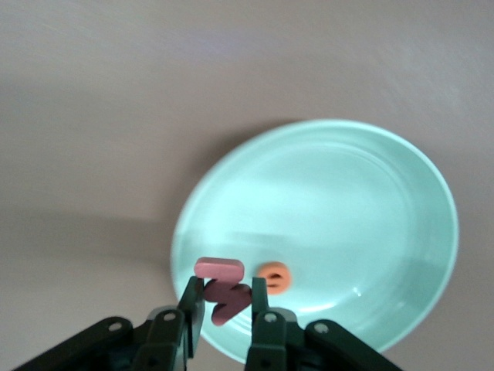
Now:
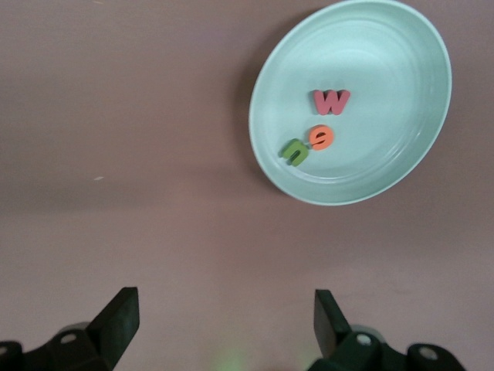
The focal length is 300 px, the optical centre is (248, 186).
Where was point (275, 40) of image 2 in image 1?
[228, 148]
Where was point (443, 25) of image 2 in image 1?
[447, 164]
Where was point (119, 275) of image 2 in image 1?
out of view
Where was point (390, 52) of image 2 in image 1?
[378, 187]
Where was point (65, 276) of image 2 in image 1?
out of view
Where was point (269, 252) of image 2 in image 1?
out of view
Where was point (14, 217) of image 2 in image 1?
out of view
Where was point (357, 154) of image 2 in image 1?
[325, 304]
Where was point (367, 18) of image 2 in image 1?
[351, 143]
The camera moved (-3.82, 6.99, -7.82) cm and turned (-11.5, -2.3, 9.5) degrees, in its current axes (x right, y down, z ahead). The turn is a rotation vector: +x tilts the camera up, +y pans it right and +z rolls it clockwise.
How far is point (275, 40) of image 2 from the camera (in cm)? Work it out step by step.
In image 1: (228, 148)
Lens distortion: small
Without the rotation = (228, 148) rotated by (11.5, 2.3, -9.5) degrees = (228, 88)
Shift in y = 88 − 40 = 48 px
Pixels from centre = 88 − 186 = -98 px
Depth = (focal length × move down − pixels from centre × move ahead) ÷ shift = (300 × 6.99 − (-98) × (-7.82)) ÷ 48 = (2097 − 766.36) ÷ 48 = 1330.64 ÷ 48 = 27.7 cm
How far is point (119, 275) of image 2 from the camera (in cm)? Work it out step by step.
In image 1: out of view, so can't triangulate
Depth ≈ 38.4 cm
